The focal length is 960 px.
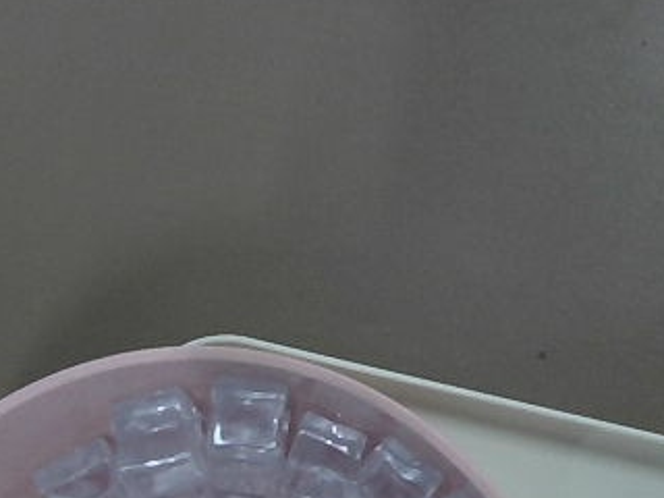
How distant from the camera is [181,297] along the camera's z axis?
358 millimetres

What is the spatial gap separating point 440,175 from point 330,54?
6.4 centimetres

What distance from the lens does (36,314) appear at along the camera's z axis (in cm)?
36.9

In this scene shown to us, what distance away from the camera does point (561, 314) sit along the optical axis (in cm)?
32.7

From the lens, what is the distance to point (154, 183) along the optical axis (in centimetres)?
37.1

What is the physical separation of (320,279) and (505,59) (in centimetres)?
10.5

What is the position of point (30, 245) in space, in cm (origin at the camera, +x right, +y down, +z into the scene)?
(-11.3, -0.1, 37.6)

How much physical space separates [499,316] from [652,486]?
0.08 meters

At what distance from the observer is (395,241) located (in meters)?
0.35

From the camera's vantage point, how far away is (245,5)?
0.38m

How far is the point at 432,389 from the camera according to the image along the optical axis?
0.33 meters

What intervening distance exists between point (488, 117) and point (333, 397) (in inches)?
5.79

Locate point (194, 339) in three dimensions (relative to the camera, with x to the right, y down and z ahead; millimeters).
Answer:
(-50, 33, 354)

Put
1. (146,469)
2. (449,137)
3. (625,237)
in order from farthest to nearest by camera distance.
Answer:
1. (449,137)
2. (625,237)
3. (146,469)

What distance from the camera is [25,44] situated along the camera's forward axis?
1.299ft

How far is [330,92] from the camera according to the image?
1.195 feet

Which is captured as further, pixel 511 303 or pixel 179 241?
pixel 179 241

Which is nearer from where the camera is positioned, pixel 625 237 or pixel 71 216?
pixel 625 237

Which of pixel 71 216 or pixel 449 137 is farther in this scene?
pixel 71 216

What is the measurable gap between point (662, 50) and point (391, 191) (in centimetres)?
11.0

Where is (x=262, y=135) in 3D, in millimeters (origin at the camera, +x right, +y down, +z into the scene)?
(-26, -42, 366)

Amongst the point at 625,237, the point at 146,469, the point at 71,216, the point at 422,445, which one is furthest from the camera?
the point at 71,216

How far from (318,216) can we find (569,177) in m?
0.09
